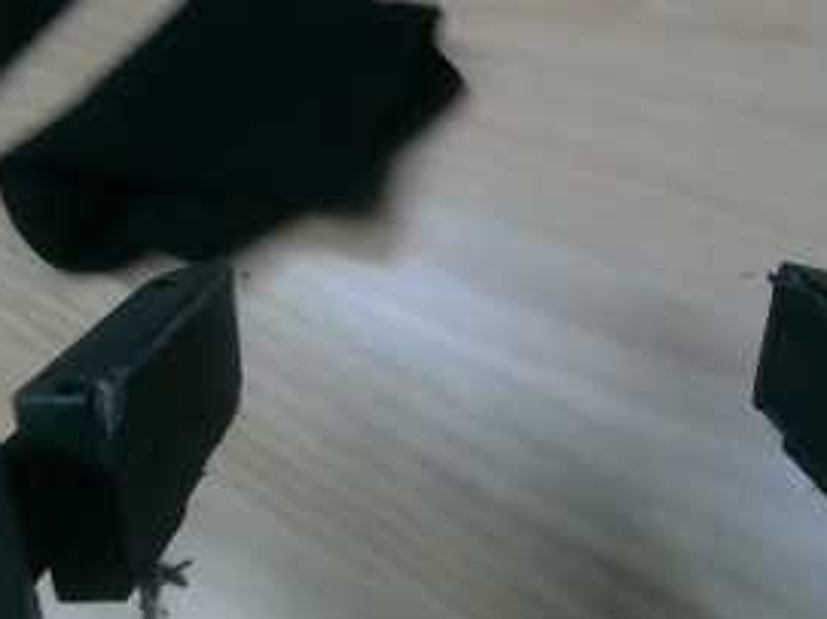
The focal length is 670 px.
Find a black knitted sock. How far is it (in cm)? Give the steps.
Position in the image: (245, 123)
Opposite edges: (0, 189), (431, 45)
Size in pixels = √((431 − 0)² + (189 − 45)²) = 454 px
Real size ≈ 12.5 cm
Distance from the camera = focal length × real size / size in pixels = 670 × 12.5 / 454 = 18.4 cm
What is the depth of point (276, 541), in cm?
13.7
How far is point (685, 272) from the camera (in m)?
0.16
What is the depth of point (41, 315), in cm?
17.7
